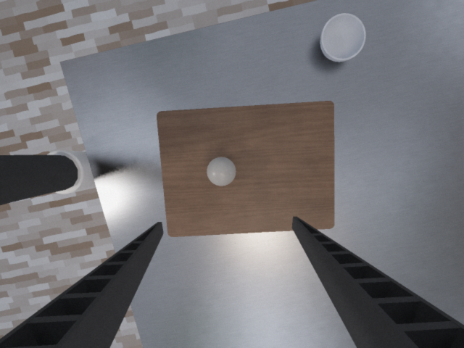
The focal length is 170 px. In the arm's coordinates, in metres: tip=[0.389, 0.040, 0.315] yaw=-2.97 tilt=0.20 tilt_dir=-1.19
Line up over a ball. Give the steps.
Ball: pixel (221, 171)
Spot straight below the gripper: (231, 182)
Offset right in the image ≈ -0.016 m
Offset up in the image ≈ 0.028 m
Image right, in the arm's axes = (cos(yaw), sin(yaw)) = (cos(-2.97), sin(-2.97)) = (-0.985, -0.171)
Image up, in the arm's axes = (-sin(yaw), cos(yaw)) = (0.171, -0.985)
Move = offset right × image right + offset up × image up = -0.016 × (-0.985, -0.171) + 0.028 × (0.171, -0.985) = (0.021, -0.025) m
Target = tip + move = (0.389, 0.040) + (0.021, -0.025) = (0.410, 0.015) m
Distance to move = √(0.021² + (-0.025)²) = 0.033 m
Lined up before the move (within 0.02 m)? 0.033 ≥ 0.02, so no
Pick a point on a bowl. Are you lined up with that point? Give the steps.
Bowl: pixel (342, 37)
Spot straight below the gripper: (231, 182)
Offset right in the image ≈ 0.226 m
Offset up in the image ≈ 0.280 m
Image right, in the arm's axes = (cos(yaw), sin(yaw)) = (cos(-2.97), sin(-2.97)) = (-0.985, -0.171)
Image up, in the arm's axes = (-sin(yaw), cos(yaw)) = (0.171, -0.985)
Move = offset right × image right + offset up × image up = 0.226 × (-0.985, -0.171) + 0.280 × (0.171, -0.985) = (-0.175, -0.314) m
Target = tip + move = (0.389, 0.040) + (-0.175, -0.314) = (0.214, -0.274) m
Distance to move = √((-0.175)² + (-0.314)²) = 0.359 m
Lined up (within 0.02 m)? 0.359 ≥ 0.02, so no
